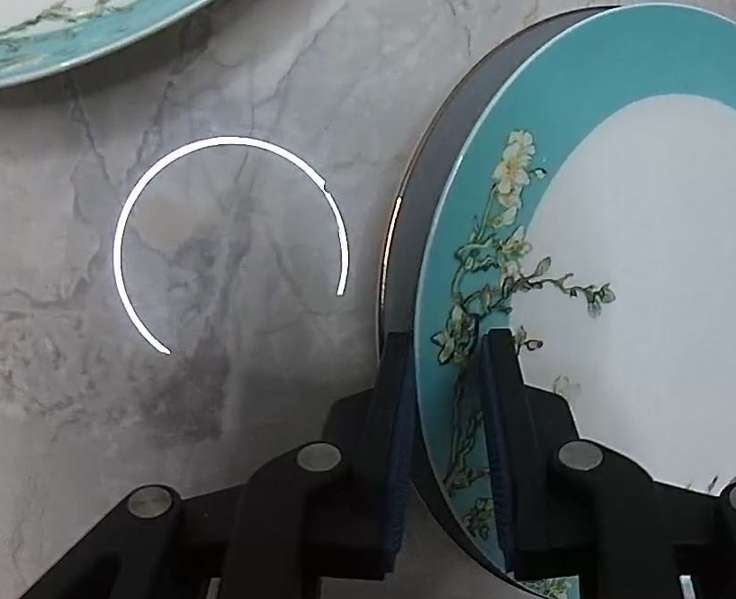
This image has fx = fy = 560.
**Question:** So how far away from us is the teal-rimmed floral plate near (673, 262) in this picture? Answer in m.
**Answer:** I'd estimate 0.146 meters.

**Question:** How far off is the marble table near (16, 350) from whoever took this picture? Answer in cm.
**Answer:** The depth is 13.5 centimeters.

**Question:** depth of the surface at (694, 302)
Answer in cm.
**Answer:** Somewhere near 14.9 centimeters.

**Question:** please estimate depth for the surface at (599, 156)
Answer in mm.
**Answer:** Maybe 139 millimeters.

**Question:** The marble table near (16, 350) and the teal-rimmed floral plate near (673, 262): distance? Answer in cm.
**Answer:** About 19.4 centimeters apart.

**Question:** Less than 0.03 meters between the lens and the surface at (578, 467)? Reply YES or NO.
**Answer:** NO

